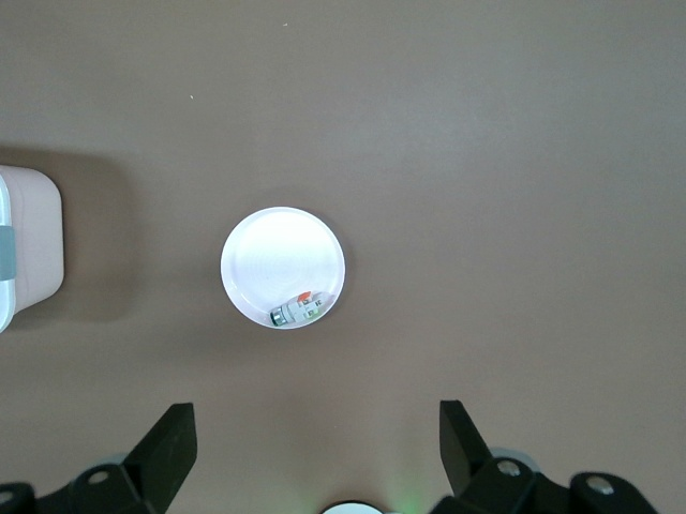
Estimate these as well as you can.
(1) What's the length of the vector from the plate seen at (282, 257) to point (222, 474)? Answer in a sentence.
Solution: From the plate seen at (282, 257) to point (222, 474) it is 15.4 inches.
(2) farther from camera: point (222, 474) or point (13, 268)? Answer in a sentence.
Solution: Depth comparison of point (222, 474) and point (13, 268): the farther is point (222, 474).
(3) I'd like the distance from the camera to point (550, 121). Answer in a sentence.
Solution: Measured from the camera, point (550, 121) is 23.3 inches away.
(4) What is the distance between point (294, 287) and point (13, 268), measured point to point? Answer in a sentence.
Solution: Measured in 3D, the distance from point (294, 287) to point (13, 268) is 13.8 inches.
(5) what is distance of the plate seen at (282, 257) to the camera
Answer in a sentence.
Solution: The distance from the camera to the plate seen at (282, 257) is 24.5 inches.
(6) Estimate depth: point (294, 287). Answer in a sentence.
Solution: The camera sees point (294, 287) at a depth of 24.8 inches.
